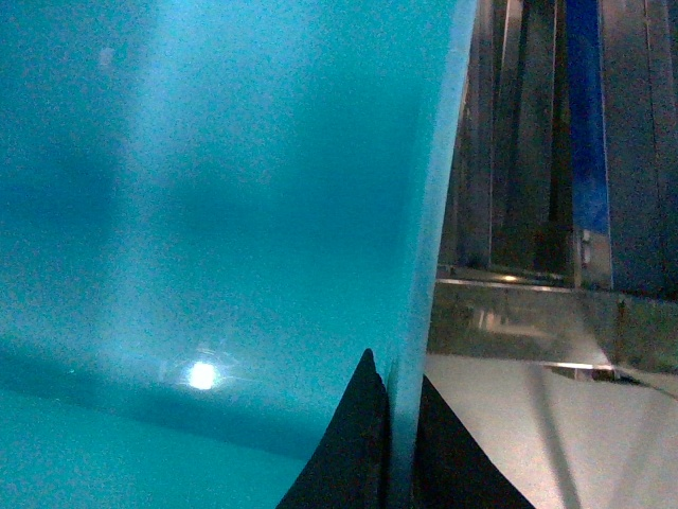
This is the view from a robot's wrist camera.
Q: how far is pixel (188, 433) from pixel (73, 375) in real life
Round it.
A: 6 centimeters
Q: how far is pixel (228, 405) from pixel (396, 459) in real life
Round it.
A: 12 centimeters
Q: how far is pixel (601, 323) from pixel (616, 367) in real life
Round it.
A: 2 centimeters
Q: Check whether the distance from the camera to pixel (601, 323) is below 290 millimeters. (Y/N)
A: Y
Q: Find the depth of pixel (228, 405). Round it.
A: 17 centimeters
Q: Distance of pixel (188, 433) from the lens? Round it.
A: 18 centimeters
